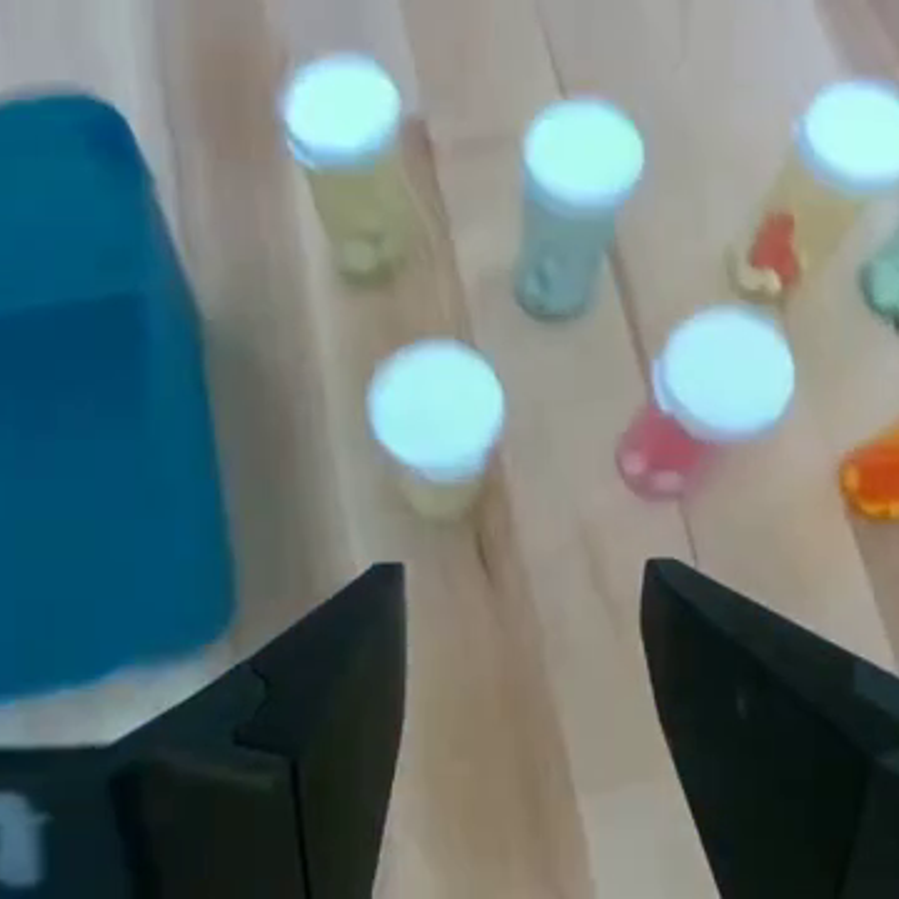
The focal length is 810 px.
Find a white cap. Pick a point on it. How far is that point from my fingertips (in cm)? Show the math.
Where the fingertips would meet: pixel (535, 598), depth ≈ 11.0 cm
White cap: pixel (435, 398), depth ≈ 16.4 cm
Ahead = object depth − fingertip depth = 16.4 − 11.0 = 5.4 cm
Right of the fingertips ≈ -1.5 cm
Down from the fingertips ≈ -3.1 cm
Straight-line distance = √(ahead² + right² + down²) = √(5.4² + (-1.5)² + (-3.1)²) = 6.4 cm
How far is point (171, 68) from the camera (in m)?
0.26
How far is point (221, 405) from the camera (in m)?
0.23
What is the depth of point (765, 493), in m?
0.22
